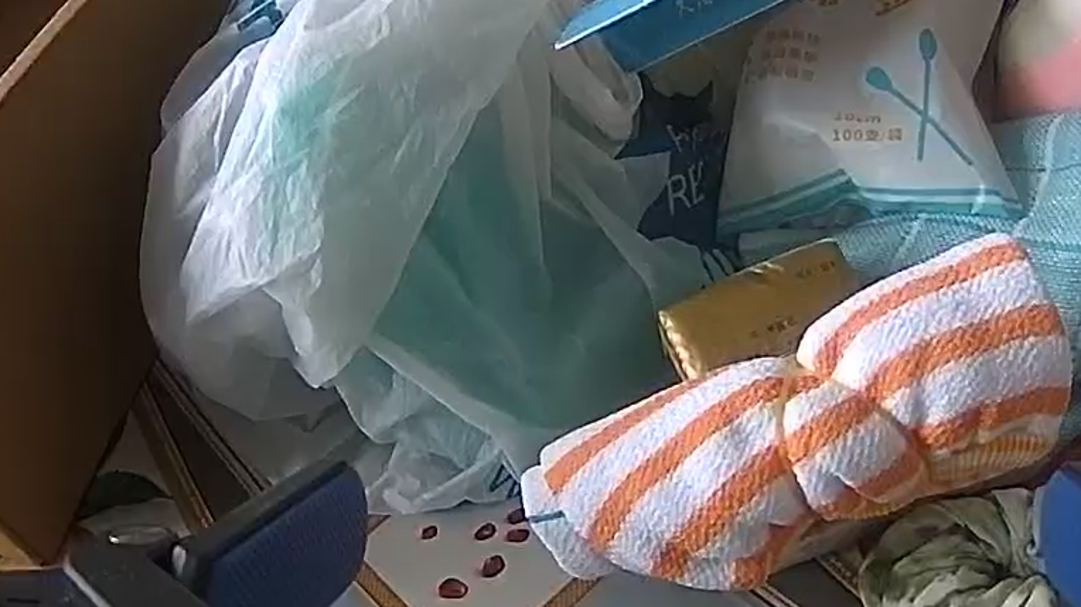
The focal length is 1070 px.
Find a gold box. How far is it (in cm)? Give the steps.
Location: (759, 311)
Endpoints: (666, 352), (856, 274)
Apparent size = √((856 - 666)² + (352 - 274)²) = 205 px
Real size ≈ 5.7 cm
Distance from the camera = focal length × real size / apparent size = 1070 × 5.7 / 205 = 29.8 cm
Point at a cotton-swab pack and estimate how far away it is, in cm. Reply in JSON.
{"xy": [872, 85], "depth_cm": 34.9}
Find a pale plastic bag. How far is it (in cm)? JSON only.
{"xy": [405, 156], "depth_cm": 25.8}
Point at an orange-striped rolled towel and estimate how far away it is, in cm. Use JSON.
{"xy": [815, 411], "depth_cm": 22.4}
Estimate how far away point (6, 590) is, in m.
0.07
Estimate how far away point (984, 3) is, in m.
0.37
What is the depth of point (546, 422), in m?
0.28
